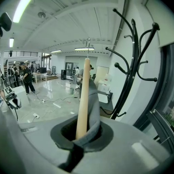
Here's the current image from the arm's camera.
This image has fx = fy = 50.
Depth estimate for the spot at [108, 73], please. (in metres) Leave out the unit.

3.57

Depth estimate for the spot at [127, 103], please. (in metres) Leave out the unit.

0.49

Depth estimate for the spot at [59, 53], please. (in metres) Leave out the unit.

4.57

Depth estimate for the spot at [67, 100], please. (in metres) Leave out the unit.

2.00

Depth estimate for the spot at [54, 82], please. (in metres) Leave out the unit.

3.70

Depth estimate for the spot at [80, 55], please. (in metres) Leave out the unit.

4.22

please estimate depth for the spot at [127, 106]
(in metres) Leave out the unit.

0.48

